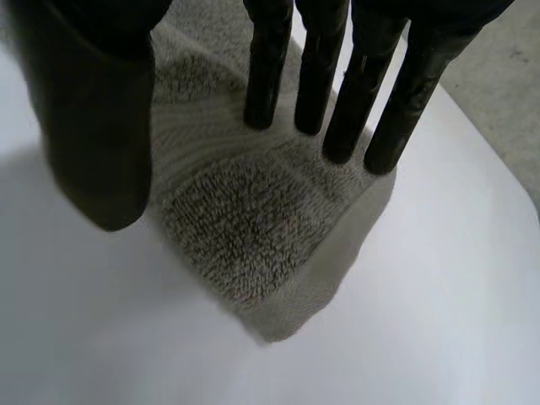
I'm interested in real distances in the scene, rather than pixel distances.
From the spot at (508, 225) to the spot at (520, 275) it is 3.1 inches.
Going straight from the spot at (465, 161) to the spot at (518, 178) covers 9.5 inches.
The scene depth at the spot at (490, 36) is 20.6 inches.
